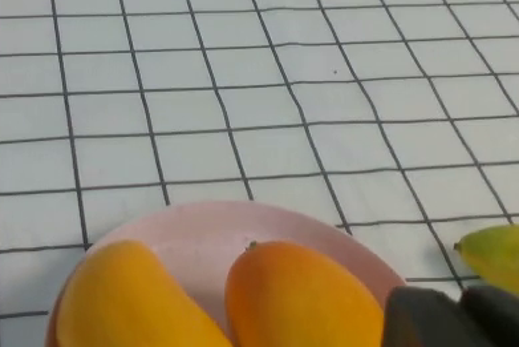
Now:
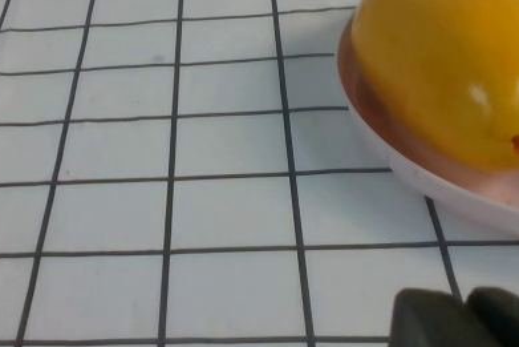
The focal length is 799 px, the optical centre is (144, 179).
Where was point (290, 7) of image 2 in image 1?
[7, 243]
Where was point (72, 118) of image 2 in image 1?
out of view
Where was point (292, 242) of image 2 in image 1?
out of view
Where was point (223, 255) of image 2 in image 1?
out of view
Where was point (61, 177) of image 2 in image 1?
out of view
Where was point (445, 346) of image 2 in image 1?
on the gripper
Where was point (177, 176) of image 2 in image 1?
out of view
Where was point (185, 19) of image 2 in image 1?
out of view
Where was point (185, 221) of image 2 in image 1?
out of view
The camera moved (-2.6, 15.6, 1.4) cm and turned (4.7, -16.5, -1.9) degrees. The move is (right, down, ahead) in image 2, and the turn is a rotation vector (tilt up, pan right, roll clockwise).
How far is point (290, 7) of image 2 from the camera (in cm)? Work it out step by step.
Same point in image 1: (7, 243)
Lens distortion: small
Without the rotation = (7, 243) rotated by (-4.7, 16.5, 1.9) degrees = (236, 308)
Disparity in y = 308 − 7 = 301 px
Pixels from centre = 308 − 179 = 129 px
Depth = (focal length × move down − pixels from centre × move ahead) / disparity = (799 × 15.6 − 129 × 1.4) / 301 = (12464.4 − 180.6) / 301 = 12283.8 / 301 = 40.8 cm
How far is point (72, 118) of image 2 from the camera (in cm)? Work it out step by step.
Same point in image 1: out of view, so can't triangulate
Depth ≈ 36.5 cm
